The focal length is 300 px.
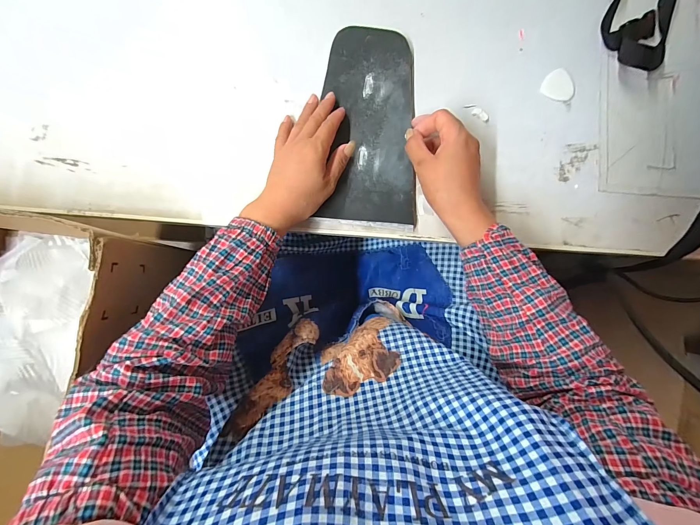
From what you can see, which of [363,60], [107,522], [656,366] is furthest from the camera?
[656,366]

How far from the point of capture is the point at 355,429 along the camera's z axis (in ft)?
0.889

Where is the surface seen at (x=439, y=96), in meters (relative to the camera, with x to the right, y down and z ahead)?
(0.119, -0.221, 0.405)

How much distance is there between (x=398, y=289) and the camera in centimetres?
48.2

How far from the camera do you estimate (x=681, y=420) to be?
0.896 meters

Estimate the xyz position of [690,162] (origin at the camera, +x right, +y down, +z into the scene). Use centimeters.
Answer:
(43.7, -12.8, 39.0)

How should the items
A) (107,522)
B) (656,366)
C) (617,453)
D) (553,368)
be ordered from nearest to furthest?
(107,522)
(617,453)
(553,368)
(656,366)

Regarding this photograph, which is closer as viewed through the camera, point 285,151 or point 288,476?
point 288,476

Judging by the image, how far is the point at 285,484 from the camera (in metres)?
0.182

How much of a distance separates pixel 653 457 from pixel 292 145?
15.89 inches

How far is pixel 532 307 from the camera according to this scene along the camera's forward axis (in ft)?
0.951

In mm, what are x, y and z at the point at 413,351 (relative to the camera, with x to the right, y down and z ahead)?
(72, 101, 345)

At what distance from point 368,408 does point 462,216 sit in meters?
0.216

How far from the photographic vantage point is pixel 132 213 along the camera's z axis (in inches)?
15.03

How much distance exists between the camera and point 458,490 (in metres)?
0.192

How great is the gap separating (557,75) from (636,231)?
0.227 metres

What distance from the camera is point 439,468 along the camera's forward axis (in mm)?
207

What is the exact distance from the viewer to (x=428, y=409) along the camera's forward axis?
269mm

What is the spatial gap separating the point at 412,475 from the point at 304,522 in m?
0.075

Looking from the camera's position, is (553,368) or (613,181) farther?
(613,181)

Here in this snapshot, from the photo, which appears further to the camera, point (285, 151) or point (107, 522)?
point (285, 151)

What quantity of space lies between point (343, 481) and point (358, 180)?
303 mm

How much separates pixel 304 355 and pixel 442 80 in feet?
1.341
